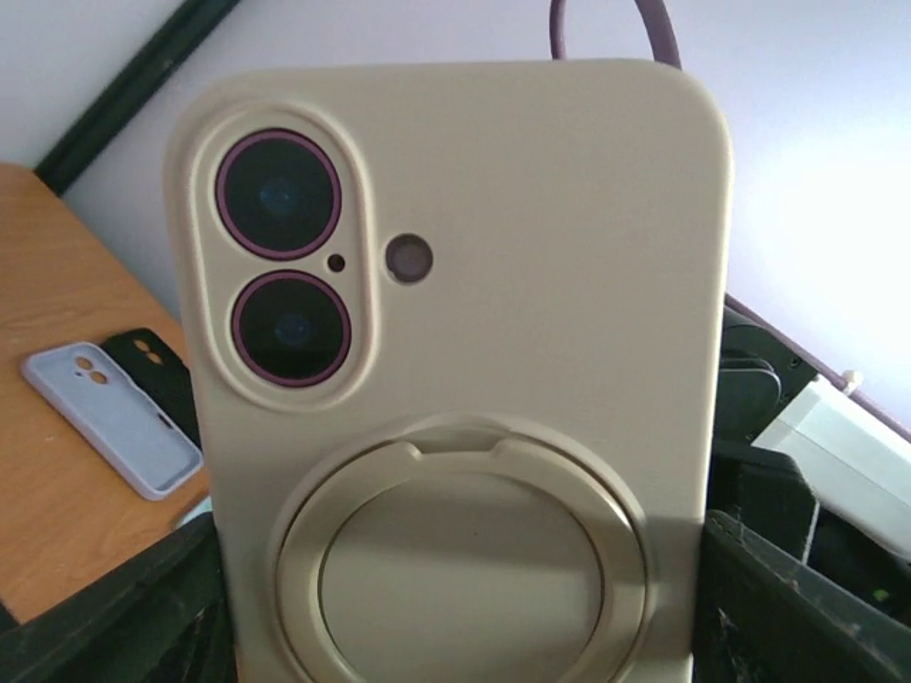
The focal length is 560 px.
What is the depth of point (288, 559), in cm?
7.4
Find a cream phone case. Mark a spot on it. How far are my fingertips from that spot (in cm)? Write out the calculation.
Where the fingertips would meet: pixel (458, 547), depth ~ 9.5 cm
Cream phone case: pixel (463, 501), depth ~ 7.3 cm
Ahead = object depth - fingertip depth = 7.3 - 9.5 = -2.2 cm
Right of the fingertips ~ 0.0 cm
Down from the fingertips ~ -1.4 cm
Distance = sqrt(ahead**2 + right**2 + down**2) = sqrt((-2.2)**2 + 0.0**2 + (-1.4)**2) = 2.6 cm
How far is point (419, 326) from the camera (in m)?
0.068
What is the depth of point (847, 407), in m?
0.262
